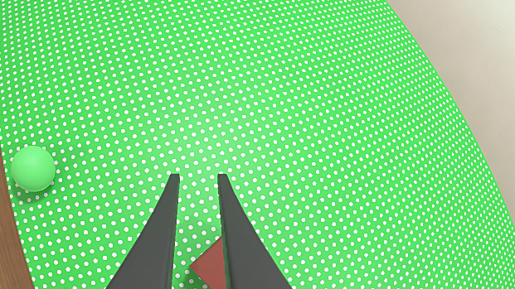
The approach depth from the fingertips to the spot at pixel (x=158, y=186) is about 10.3 cm.
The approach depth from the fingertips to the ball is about 7.1 cm.
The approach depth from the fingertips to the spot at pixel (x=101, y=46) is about 20.1 cm.
